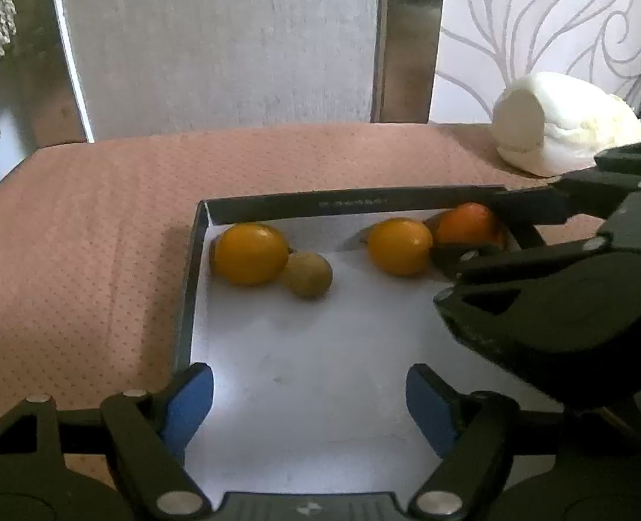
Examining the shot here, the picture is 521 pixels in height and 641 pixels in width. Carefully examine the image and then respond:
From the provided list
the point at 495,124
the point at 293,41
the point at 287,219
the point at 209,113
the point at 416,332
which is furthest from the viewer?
the point at 209,113

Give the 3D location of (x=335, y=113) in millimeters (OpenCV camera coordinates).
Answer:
(14, -142, 409)

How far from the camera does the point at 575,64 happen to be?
46.8cm

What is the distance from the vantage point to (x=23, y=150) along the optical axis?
1.245 ft

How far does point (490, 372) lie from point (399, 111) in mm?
295

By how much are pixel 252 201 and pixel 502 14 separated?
1.298 feet

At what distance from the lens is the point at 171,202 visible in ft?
0.94

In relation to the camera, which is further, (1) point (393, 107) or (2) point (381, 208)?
(1) point (393, 107)

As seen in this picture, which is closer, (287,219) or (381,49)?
(287,219)

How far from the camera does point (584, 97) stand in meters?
0.29

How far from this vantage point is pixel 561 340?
0.298 feet

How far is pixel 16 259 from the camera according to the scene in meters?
0.24

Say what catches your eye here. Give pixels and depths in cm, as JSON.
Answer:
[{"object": "chair seat", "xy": [64, 230], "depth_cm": 26.6}]

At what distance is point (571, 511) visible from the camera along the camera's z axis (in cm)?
5.0

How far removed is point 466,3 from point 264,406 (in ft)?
1.46

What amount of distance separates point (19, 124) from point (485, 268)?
43.2 cm

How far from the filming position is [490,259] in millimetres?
151

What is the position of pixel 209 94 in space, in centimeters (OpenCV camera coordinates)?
(-10.0, -15.0, 37.0)
